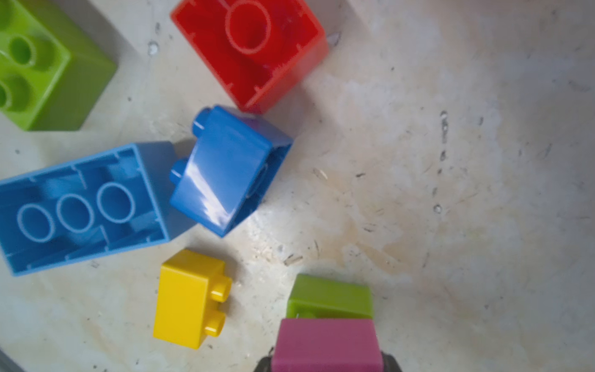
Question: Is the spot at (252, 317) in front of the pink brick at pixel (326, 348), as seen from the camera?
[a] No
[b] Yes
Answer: [a]

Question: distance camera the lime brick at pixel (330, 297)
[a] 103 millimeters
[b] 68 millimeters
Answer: [a]

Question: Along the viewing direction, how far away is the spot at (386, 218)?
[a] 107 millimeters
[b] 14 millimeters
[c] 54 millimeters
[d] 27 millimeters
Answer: [a]

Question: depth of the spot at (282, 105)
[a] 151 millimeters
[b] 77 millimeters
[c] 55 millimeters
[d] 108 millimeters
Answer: [d]

